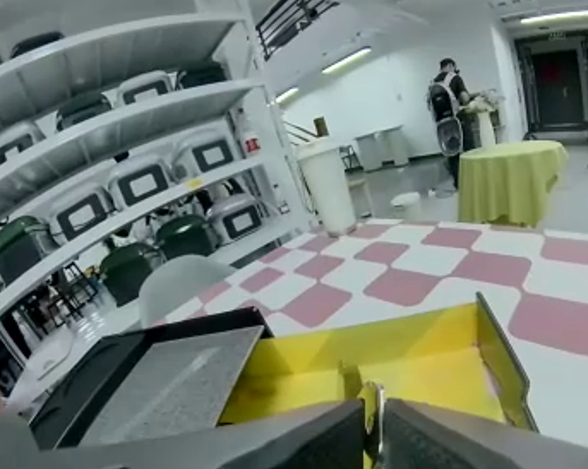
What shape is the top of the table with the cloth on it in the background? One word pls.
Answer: Round
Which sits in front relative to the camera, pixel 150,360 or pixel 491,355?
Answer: Pixel 491,355.
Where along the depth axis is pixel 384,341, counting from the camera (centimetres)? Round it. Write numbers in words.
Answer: Eighteen centimetres.
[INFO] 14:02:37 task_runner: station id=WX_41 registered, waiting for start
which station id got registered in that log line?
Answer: Station WX_41
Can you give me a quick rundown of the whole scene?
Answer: It's a bright indoor room with white walls, seen from just above a table with a pink and white checkered top. An open box with a yellow interior sits right in front of the camera, and a white shelving unit on the left holds rows of bins. Further back, a person wearing a backpack stands near a table with a yellow-green cloth.
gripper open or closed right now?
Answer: The gripper looks closed, or nearly so.
